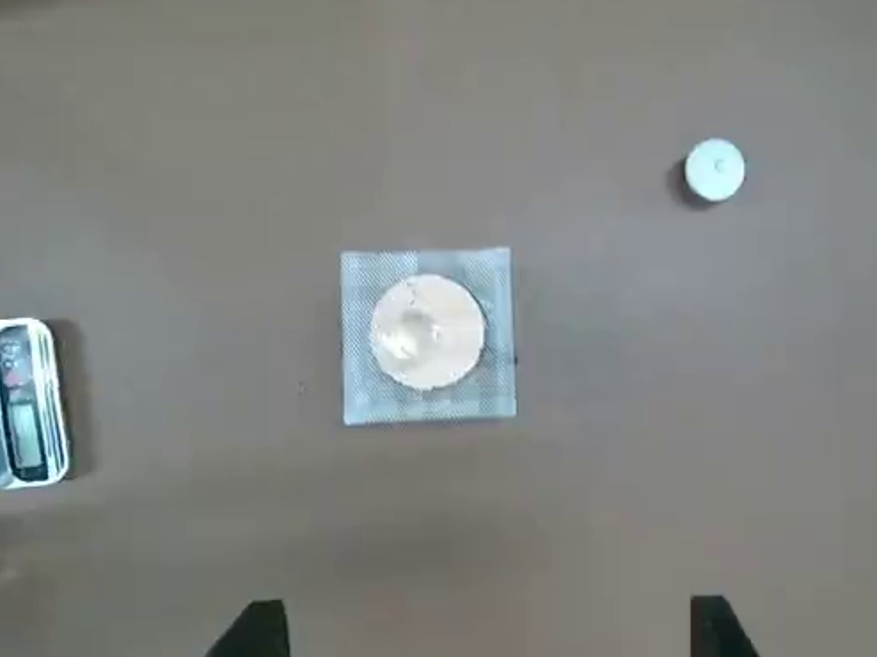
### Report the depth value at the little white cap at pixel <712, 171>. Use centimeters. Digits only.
59.9

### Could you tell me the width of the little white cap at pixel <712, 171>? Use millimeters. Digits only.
54

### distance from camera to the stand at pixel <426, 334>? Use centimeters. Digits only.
49.9

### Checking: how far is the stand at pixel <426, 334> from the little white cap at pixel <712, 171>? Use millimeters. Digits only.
294

